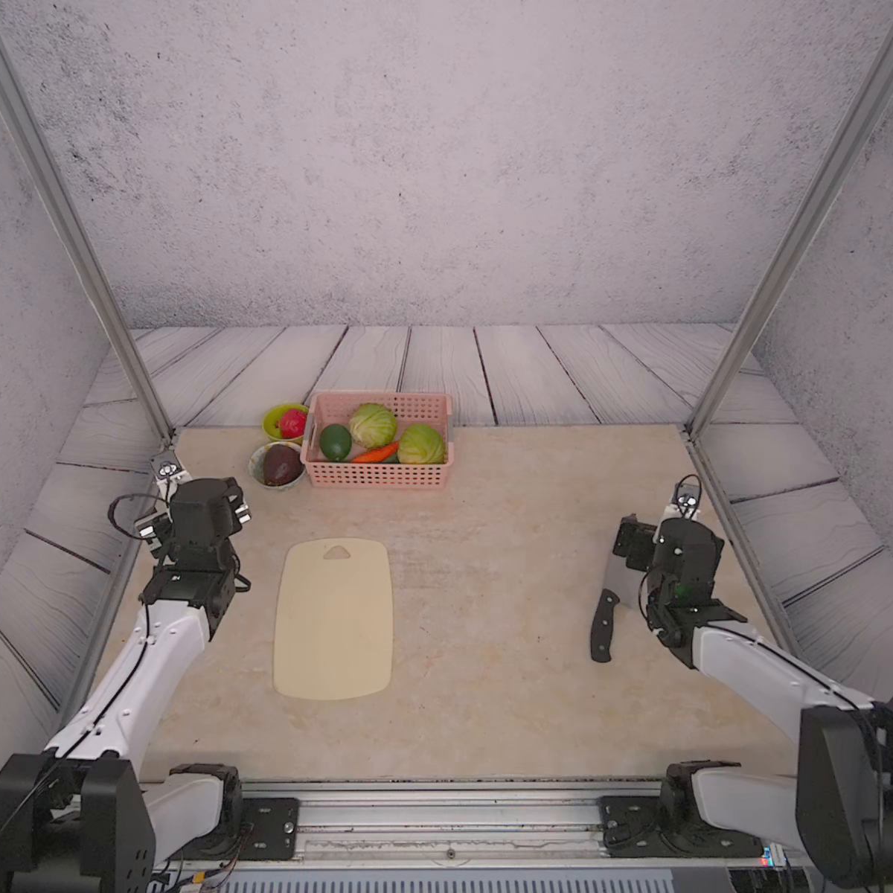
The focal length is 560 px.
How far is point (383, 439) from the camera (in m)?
1.15
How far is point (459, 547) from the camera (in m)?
1.04
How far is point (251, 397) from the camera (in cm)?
120.5
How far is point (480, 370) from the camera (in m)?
1.16
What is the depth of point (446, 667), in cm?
89.5
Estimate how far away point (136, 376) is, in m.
1.13
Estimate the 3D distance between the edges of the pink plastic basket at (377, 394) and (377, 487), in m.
0.23
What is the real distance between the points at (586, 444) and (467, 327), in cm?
38.3
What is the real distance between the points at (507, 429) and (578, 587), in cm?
40.5
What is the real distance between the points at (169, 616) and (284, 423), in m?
0.66
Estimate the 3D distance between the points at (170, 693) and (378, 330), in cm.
76.0
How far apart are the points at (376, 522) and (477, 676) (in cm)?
34.2
